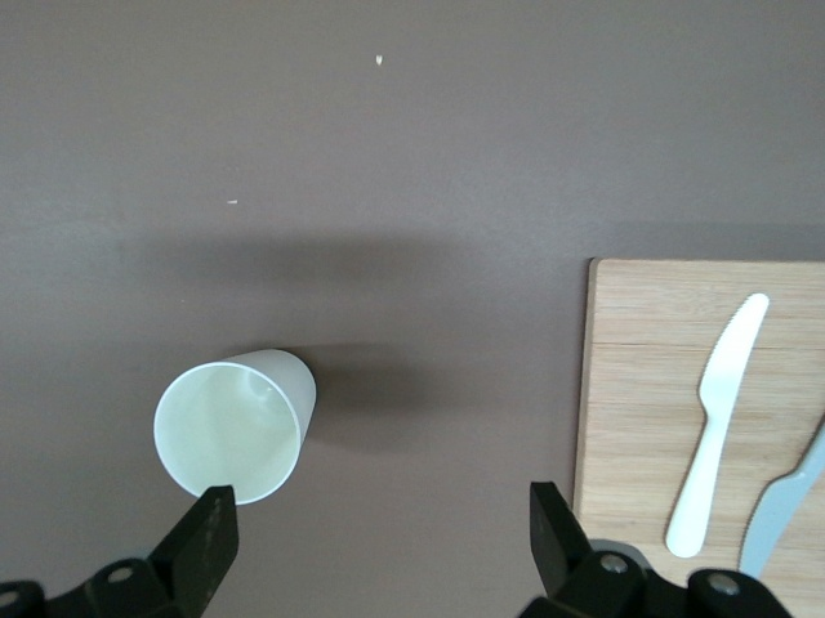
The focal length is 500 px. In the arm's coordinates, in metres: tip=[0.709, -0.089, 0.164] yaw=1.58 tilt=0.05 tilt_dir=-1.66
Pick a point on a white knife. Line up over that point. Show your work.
White knife: at (717, 408)
Spot straight below the gripper: (408, 374)
Offset right in the picture: about 0.193 m
Offset up in the picture: about -0.019 m
Picture right, in the arm's axes = (cos(yaw), sin(yaw)) = (cos(1.58), sin(1.58)) = (-0.009, 1.000)
Picture up, in the arm's axes = (-sin(yaw), cos(yaw)) = (-1.000, -0.009)
Move = offset right * picture right + offset up * picture up = 0.193 * (-0.009, 1.000) + (-0.019) * (-1.000, -0.009) = (0.017, 0.193) m
Goal = tip + move = (0.709, -0.089) + (0.017, 0.193) = (0.726, 0.104) m
Distance to move = sqrt(0.017^2 + 0.193^2) = 0.194 m
Lined up before moving (within 0.02 m)? 0.194 >= 0.02, so no
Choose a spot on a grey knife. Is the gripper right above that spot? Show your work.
Grey knife: at (790, 511)
Spot straight below the gripper: (408, 374)
Offset right in the picture: about 0.243 m
Offset up in the picture: about -0.086 m
Picture right, in the arm's axes = (cos(yaw), sin(yaw)) = (cos(1.58), sin(1.58)) = (-0.009, 1.000)
Picture up, in the arm's axes = (-sin(yaw), cos(yaw)) = (-1.000, -0.009)
Move = offset right * picture right + offset up * picture up = 0.243 * (-0.009, 1.000) + (-0.086) * (-1.000, -0.009) = (0.084, 0.244) m
Goal = tip + move = (0.709, -0.089) + (0.084, 0.244) = (0.793, 0.155) m
Distance to move = sqrt(0.084^2 + 0.244^2) = 0.258 m
Lined up (within 0.02 m)? 0.258 >= 0.02, so no
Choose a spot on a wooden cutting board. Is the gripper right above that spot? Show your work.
Wooden cutting board: at (656, 386)
Spot straight below the gripper: (408, 374)
Offset right in the picture: about 0.156 m
Offset up in the picture: about -0.004 m
Picture right, in the arm's axes = (cos(yaw), sin(yaw)) = (cos(1.58), sin(1.58)) = (-0.009, 1.000)
Picture up, in the arm's axes = (-sin(yaw), cos(yaw)) = (-1.000, -0.009)
Move = offset right * picture right + offset up * picture up = 0.156 * (-0.009, 1.000) + (-0.004) * (-1.000, -0.009) = (0.003, 0.156) m
Goal = tip + move = (0.709, -0.089) + (0.003, 0.156) = (0.712, 0.067) m
Distance to move = sqrt(0.003^2 + 0.156^2) = 0.156 m
Lined up (within 0.02 m)? 0.156 >= 0.02, so no
